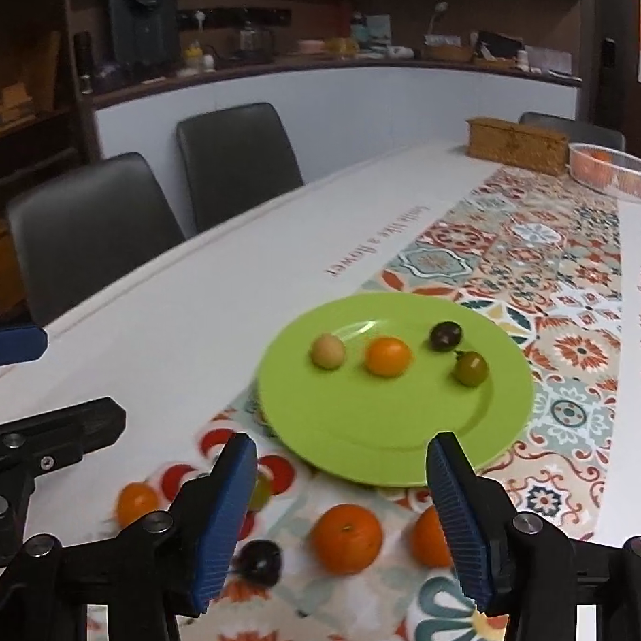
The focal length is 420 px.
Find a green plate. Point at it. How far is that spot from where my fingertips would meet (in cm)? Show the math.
Where the fingertips would meet: at (345, 444), depth ≈ 12.9 cm
Green plate: at (390, 439), depth ≈ 29.6 cm
Ahead = object depth - fingertip depth = 29.6 - 12.9 = 16.7 cm
Right of the fingertips ≈ 3.4 cm
Down from the fingertips ≈ 4.4 cm
Straight-line distance = √(ahead² + right² + down²) = √(16.7² + 3.4² + 4.4²) = 17.6 cm
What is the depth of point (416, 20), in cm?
185.7
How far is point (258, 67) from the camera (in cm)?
116.9
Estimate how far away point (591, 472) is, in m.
0.260
